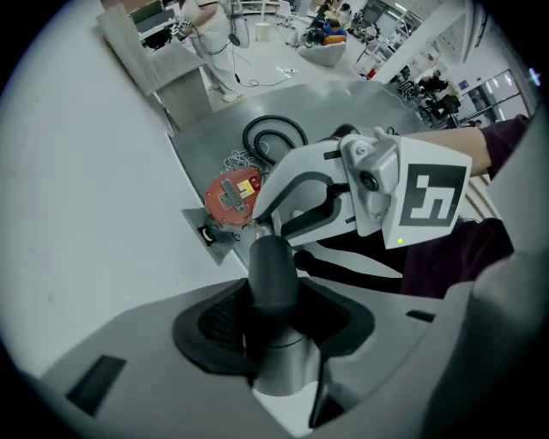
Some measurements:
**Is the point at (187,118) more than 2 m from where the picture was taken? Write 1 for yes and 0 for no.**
0

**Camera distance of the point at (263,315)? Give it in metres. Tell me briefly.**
Maybe 0.078 m.

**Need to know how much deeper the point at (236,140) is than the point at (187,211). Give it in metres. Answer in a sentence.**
My estimate is 0.437 m.

